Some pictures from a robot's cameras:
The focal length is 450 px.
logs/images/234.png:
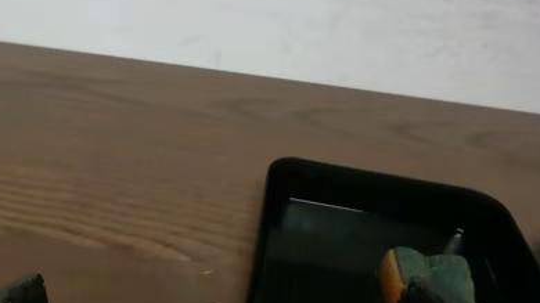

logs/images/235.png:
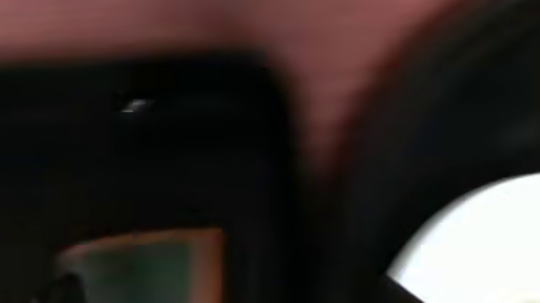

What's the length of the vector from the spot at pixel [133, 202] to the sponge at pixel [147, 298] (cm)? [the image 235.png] 4.0 cm
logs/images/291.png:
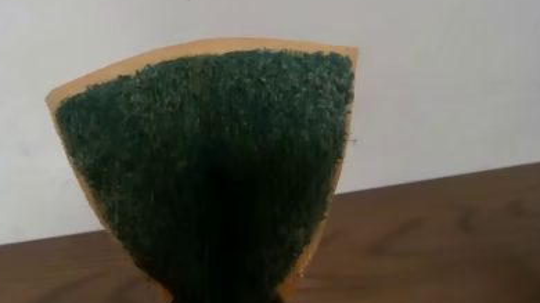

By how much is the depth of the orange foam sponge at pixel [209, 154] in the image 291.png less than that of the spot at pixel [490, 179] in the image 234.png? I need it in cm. 40.0 cm
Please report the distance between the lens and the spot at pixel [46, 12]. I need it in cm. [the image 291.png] 38.0 cm
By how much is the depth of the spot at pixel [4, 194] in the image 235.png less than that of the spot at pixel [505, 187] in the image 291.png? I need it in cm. 51.5 cm
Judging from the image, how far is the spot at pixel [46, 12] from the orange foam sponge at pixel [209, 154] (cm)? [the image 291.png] 37.6 cm
